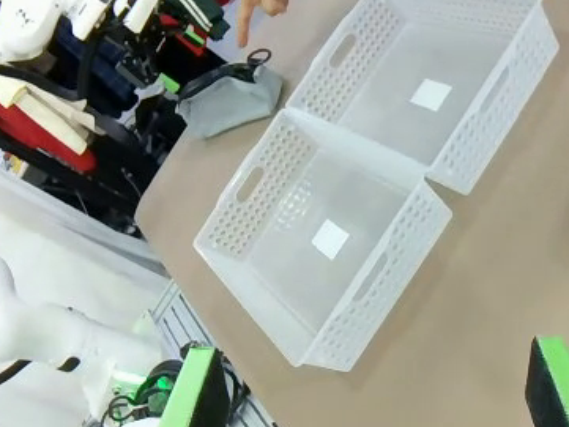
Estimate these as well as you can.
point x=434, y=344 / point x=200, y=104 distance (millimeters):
626
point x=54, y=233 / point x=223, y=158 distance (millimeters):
1383
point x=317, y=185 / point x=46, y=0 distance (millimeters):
494
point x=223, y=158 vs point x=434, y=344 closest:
point x=434, y=344
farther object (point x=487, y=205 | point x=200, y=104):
point x=200, y=104
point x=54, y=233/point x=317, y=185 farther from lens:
point x=54, y=233
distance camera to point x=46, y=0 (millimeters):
771
